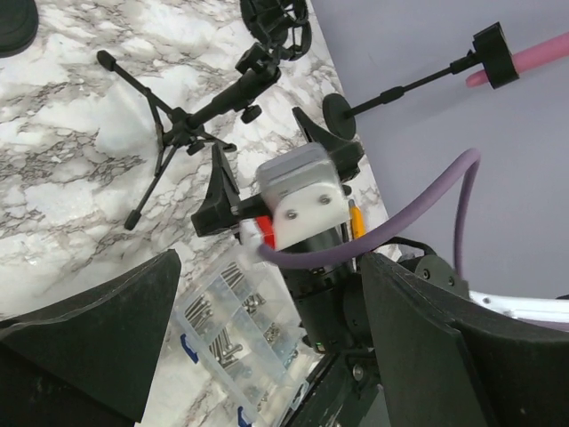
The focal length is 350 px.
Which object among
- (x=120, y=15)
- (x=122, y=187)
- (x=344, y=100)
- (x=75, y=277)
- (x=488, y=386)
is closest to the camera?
(x=488, y=386)

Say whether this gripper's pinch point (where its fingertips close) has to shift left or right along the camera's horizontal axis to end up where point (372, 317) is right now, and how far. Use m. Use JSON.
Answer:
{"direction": "right", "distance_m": 0.039}

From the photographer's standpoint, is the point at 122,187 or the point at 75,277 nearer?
the point at 75,277

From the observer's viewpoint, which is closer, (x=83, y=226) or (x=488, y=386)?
(x=488, y=386)

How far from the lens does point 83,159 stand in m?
0.35

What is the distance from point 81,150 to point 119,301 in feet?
1.04

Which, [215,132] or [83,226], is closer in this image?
[83,226]

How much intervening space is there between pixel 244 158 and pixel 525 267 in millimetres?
670

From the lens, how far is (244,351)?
17.68 inches

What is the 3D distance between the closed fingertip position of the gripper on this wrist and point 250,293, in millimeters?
339

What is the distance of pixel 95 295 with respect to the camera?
96 millimetres

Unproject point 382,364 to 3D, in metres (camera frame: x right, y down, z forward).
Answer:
(0.033, 0.050, 0.119)

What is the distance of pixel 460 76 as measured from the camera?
707 millimetres

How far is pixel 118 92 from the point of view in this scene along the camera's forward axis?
1.299ft

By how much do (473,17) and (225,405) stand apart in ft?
2.58

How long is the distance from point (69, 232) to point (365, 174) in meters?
0.63

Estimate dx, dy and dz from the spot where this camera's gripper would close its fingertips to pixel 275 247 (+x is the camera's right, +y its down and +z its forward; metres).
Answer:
(0.000, -0.002, 0.052)

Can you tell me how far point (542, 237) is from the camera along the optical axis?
0.72 m

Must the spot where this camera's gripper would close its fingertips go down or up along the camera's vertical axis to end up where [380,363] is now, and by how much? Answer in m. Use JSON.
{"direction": "down", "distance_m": 0.033}

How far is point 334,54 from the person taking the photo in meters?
0.83

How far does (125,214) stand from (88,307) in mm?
314

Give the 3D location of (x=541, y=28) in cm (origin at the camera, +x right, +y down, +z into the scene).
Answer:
(45.3, -33.5, 61.3)

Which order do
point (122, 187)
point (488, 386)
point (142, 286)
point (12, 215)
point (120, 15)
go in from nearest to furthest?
point (488, 386), point (142, 286), point (12, 215), point (122, 187), point (120, 15)

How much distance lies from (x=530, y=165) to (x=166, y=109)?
27.28 inches

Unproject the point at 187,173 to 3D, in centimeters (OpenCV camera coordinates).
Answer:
(-12.7, -5.6, 44.3)

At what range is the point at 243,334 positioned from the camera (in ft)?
1.46

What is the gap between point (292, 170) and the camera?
18.4 cm
